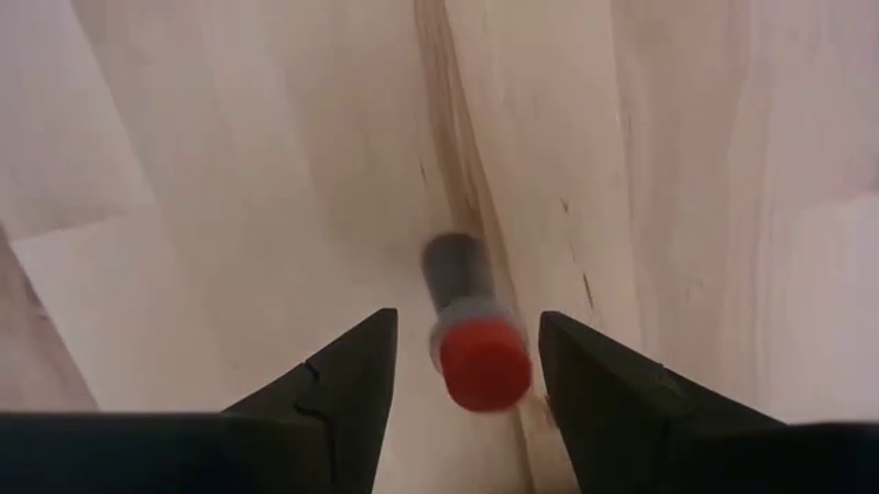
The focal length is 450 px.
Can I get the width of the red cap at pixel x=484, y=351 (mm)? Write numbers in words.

seventeen millimetres

